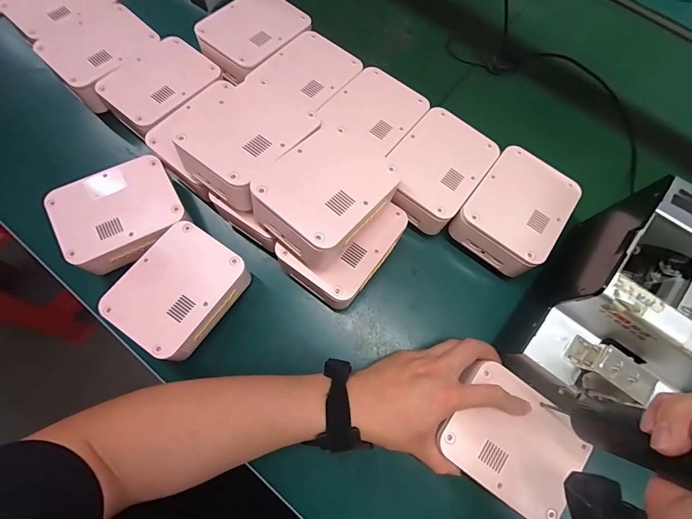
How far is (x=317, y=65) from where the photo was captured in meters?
0.431

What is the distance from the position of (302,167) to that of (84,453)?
0.285 m

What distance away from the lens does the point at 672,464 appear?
0.681 ft

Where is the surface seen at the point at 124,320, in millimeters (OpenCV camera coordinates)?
(-226, 62, 353)

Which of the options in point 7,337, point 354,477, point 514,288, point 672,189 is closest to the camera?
point 672,189

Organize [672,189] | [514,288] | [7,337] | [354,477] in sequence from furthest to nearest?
[7,337], [514,288], [354,477], [672,189]

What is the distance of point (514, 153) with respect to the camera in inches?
15.79

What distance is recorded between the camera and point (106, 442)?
0.266 metres

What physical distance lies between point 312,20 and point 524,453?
1.820ft

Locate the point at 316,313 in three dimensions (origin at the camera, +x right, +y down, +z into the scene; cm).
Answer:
(-3.6, 6.6, 42.5)

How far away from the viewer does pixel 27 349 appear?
1.074 m

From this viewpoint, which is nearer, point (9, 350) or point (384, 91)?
point (384, 91)

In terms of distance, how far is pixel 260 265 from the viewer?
422 mm

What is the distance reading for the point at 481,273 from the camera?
41.9 centimetres

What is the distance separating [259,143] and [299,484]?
0.336 meters

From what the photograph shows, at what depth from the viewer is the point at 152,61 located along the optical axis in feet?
1.423

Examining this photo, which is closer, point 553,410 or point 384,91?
point 553,410

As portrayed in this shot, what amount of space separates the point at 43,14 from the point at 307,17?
33.9 centimetres

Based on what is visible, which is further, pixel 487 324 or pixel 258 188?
pixel 487 324

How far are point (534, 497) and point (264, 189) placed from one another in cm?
36.4

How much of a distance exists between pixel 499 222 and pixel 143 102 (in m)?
0.426

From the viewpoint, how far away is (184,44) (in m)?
0.448

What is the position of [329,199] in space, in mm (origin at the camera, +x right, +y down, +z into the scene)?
(-15, -55, 317)
